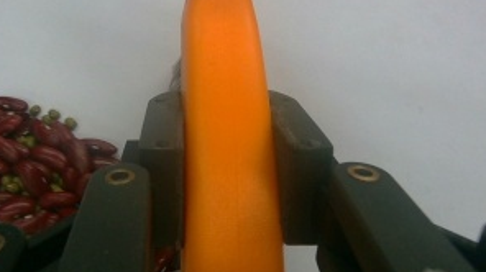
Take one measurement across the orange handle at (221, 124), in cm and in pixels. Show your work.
True size ≈ 1.9 cm
Opposite edges: (186, 124), (270, 124)
Apparent size = 270 − 186 = 84 px
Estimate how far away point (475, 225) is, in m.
0.160
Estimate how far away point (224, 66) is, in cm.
8.1
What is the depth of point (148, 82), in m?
0.174
